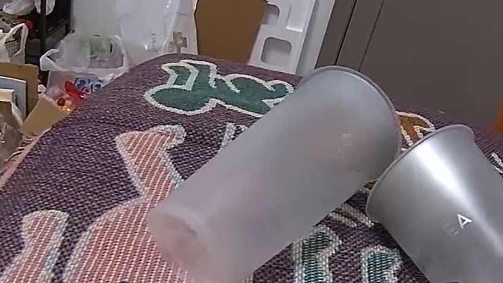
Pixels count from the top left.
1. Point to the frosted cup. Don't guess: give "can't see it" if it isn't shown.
column 277, row 180
